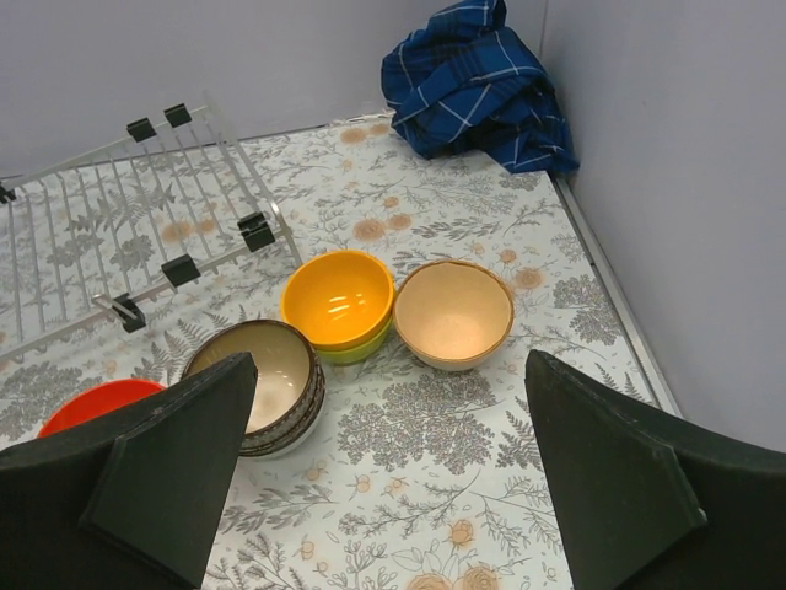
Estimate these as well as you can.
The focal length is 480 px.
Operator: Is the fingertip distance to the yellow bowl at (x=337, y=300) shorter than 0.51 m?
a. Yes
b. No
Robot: a
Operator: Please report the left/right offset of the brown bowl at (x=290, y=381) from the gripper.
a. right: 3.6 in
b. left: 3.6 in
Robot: b
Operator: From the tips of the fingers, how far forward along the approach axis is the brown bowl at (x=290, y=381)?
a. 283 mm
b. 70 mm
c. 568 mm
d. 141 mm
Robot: d
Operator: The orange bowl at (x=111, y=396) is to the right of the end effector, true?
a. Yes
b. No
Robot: b
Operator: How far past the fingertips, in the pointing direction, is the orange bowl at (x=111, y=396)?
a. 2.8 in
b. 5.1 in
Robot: b
